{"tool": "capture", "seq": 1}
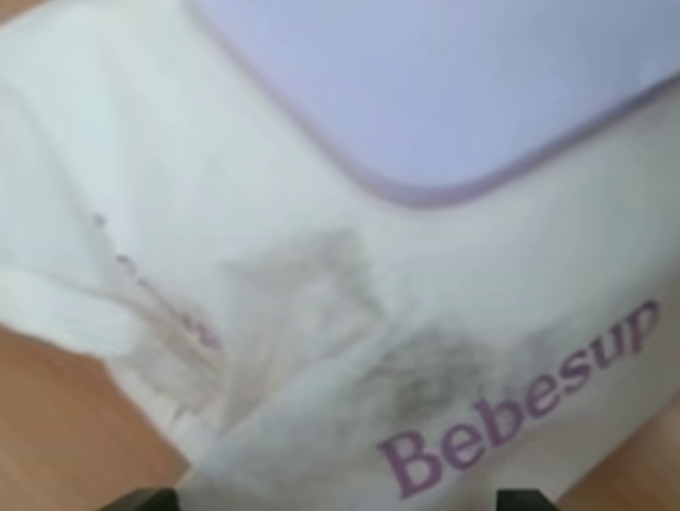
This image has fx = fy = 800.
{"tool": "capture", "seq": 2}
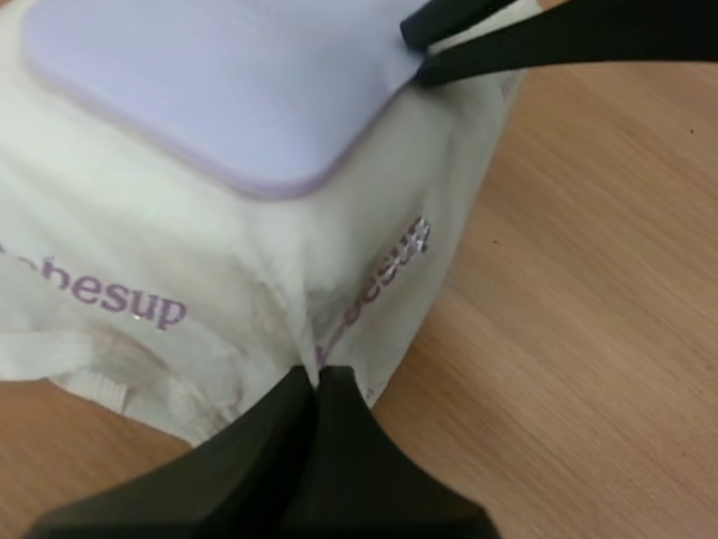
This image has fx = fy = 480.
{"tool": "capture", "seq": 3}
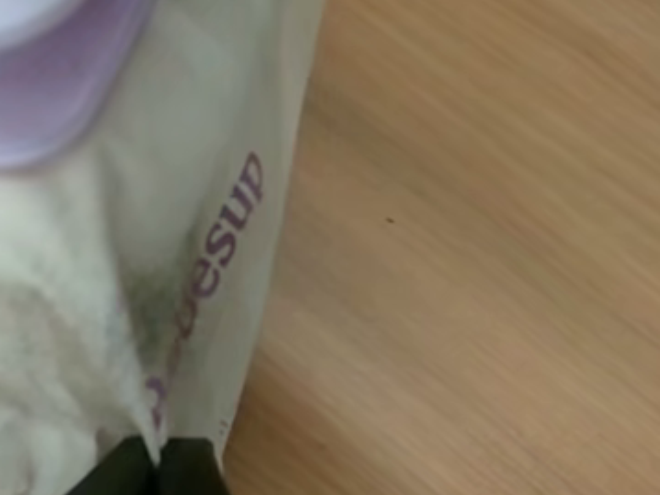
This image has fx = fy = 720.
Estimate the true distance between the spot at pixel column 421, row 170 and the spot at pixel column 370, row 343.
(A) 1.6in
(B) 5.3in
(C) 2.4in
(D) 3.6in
C
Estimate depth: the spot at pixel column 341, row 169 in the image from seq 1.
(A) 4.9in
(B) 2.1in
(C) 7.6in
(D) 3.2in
A
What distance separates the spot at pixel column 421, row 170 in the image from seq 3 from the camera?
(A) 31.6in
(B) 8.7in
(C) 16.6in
B
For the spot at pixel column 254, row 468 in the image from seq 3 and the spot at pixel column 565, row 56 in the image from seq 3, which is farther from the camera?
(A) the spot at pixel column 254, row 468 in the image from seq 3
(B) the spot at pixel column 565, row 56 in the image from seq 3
B
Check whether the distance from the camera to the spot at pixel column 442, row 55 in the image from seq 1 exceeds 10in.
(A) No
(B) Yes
A
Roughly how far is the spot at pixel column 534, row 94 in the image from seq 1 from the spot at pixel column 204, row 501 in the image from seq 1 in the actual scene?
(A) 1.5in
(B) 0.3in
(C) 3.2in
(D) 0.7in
C
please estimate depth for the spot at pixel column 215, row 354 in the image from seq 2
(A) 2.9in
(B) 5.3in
B
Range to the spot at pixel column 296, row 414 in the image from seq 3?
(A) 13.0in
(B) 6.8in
B
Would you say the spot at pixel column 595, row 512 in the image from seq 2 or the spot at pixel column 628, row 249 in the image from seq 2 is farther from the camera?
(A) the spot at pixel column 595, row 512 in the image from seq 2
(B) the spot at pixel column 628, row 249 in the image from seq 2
B
